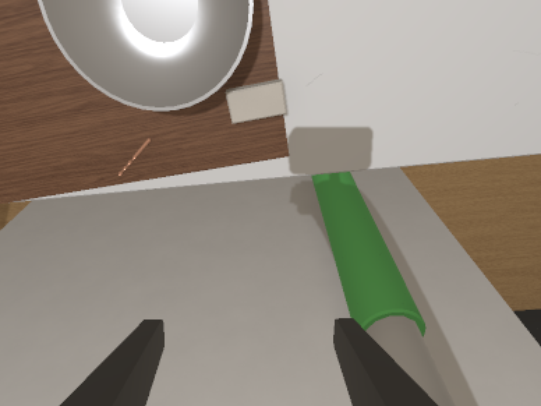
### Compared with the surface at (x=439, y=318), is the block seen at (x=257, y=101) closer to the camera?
yes

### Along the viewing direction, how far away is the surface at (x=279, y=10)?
0.326 m

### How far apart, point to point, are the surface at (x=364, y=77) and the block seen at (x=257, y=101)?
0.100 m

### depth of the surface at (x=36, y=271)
0.773 m

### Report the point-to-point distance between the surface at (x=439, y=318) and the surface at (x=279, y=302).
0.254 m

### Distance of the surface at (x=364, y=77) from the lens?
0.353 m

